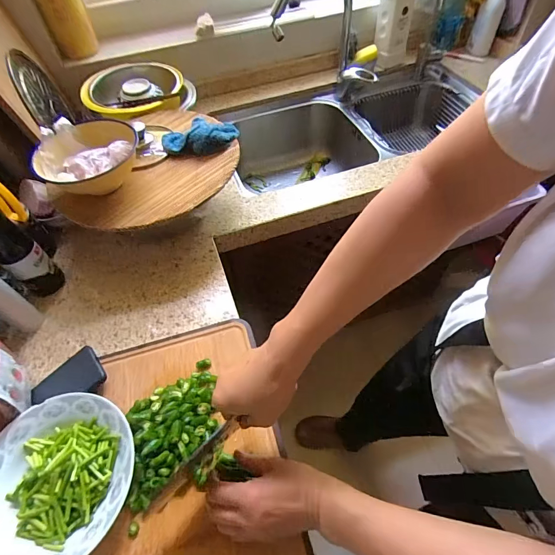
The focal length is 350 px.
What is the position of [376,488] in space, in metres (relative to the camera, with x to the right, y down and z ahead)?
(0.301, 0.642, 1.070)

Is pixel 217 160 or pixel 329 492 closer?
pixel 329 492

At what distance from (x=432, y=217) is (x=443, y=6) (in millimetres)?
1053

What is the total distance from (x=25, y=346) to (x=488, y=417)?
0.67 m

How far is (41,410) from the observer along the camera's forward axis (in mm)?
472

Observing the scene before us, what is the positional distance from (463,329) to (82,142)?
2.176 feet

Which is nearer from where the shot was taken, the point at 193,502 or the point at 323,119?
the point at 193,502

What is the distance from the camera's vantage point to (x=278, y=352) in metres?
0.34

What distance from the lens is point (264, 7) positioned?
1002 millimetres

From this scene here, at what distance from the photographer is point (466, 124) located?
10.55 inches

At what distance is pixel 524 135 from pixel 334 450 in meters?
1.09

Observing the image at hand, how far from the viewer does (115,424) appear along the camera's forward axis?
458 millimetres

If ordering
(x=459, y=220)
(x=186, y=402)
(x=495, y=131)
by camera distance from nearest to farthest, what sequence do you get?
1. (x=495, y=131)
2. (x=459, y=220)
3. (x=186, y=402)

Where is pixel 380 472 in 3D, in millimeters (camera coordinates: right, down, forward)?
(316, 599, 1080)

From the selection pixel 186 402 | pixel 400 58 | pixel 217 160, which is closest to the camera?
pixel 186 402

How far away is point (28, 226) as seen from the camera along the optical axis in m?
0.67

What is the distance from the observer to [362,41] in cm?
101.8

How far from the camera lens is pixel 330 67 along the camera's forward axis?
107.1 centimetres

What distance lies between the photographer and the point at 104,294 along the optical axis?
63.4 cm

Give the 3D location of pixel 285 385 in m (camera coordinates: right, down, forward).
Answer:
(0.008, 0.108, 0.351)

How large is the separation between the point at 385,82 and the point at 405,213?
0.92m

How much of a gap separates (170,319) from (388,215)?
16.75 inches

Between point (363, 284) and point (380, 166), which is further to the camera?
point (380, 166)
